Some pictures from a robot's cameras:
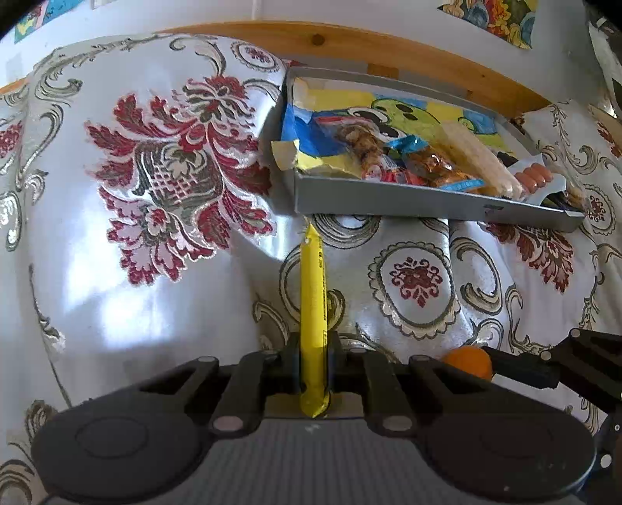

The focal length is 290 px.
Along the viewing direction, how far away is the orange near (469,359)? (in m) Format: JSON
{"value_m": 0.140}
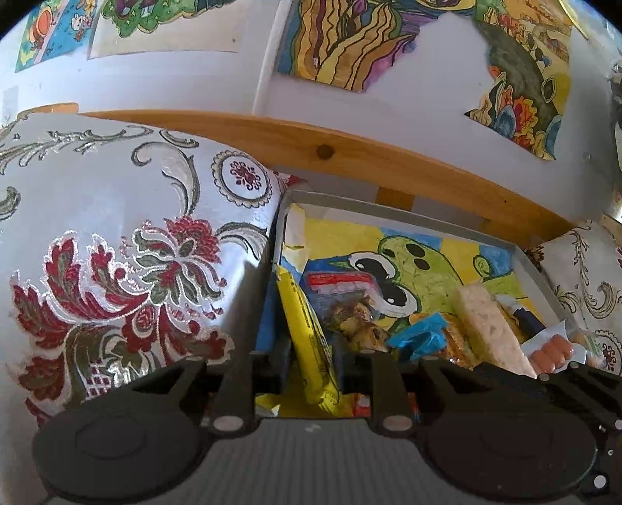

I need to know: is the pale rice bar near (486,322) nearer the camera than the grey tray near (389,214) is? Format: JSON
{"value": true}
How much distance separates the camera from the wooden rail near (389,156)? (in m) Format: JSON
{"value_m": 0.327}
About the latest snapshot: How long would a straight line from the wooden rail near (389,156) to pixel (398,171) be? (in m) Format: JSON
{"value_m": 0.025}
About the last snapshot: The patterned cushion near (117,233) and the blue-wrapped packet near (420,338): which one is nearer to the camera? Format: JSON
{"value": "patterned cushion"}
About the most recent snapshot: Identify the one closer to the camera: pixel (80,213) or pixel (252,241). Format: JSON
{"value": "pixel (80,213)"}
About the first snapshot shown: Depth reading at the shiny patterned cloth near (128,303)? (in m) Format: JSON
{"value_m": 0.121}
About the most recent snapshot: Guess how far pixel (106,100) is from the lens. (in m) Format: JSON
{"value_m": 0.295}
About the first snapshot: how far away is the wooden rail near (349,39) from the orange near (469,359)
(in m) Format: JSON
{"value_m": 0.419}
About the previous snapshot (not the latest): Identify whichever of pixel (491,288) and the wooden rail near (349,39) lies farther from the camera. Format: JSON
{"value": "wooden rail near (349,39)"}
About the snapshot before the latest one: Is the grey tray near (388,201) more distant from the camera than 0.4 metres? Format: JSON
{"value": false}
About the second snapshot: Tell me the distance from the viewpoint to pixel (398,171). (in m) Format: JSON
{"value_m": 0.338}
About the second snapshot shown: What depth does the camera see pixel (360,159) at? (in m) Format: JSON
{"value_m": 0.327}
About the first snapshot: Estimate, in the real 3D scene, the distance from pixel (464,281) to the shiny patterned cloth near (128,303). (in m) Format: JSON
{"value_m": 0.222}
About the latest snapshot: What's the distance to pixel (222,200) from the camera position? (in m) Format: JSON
{"value_m": 0.209}
